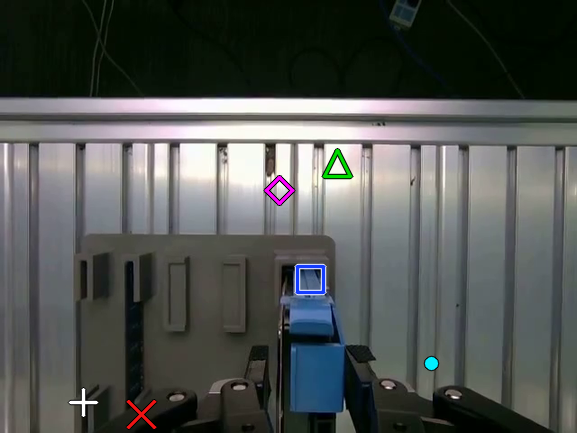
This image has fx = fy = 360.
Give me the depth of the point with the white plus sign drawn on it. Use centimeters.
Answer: 27.2 cm
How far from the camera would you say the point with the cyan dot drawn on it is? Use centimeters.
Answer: 29.7 cm
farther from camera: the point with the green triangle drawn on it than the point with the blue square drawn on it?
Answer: Yes
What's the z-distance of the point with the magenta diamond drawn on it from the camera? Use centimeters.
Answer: 29.7 cm
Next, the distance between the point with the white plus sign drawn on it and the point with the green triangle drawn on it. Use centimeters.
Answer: 27.3 cm
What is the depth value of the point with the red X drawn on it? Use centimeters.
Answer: 9.9 cm
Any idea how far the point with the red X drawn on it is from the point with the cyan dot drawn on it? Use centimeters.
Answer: 26.4 cm
